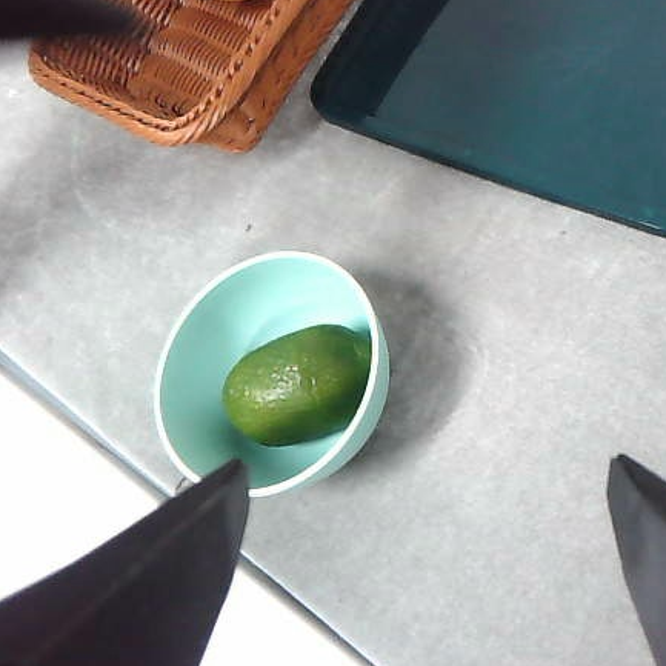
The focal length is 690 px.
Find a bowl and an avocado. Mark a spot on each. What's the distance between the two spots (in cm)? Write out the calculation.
Bowl: at (254, 305), depth ~ 37.4 cm
Avocado: at (296, 385), depth ~ 32.3 cm
Offset across the image ~ 5.0 cm
Depth offset = 37.4 - 32.3 = 5.1 cm
Straight-line distance = sqrt(offset across the image**2 + depth offset**2) = sqrt(5.0**2 + 5.1**2) = 7.1 cm
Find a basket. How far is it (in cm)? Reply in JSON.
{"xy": [186, 54], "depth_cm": 50.1}
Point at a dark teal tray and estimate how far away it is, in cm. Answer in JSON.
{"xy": [585, 71], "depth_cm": 38.8}
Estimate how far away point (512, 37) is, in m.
0.414
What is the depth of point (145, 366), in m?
0.422
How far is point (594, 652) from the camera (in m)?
0.288
